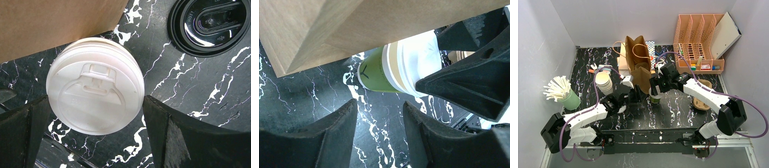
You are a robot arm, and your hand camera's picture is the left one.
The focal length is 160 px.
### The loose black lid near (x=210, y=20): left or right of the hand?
Right.

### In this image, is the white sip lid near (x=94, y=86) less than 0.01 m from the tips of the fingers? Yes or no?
No.

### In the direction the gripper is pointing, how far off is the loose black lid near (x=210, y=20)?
8.9 cm.

